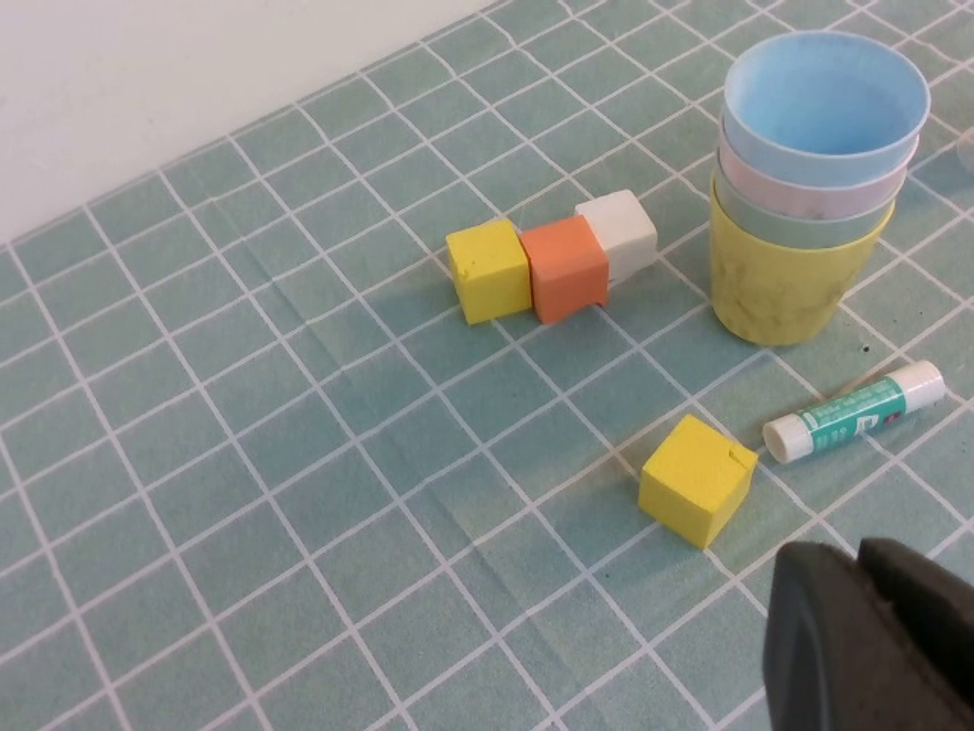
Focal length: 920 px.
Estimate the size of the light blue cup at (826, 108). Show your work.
Real span ≈ 7.7 cm
Edges: (725, 108), (929, 108)
Span in the image = 929 − 725 = 204 px
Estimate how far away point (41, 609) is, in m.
0.410
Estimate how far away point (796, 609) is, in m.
0.104
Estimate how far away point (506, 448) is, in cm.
43.7
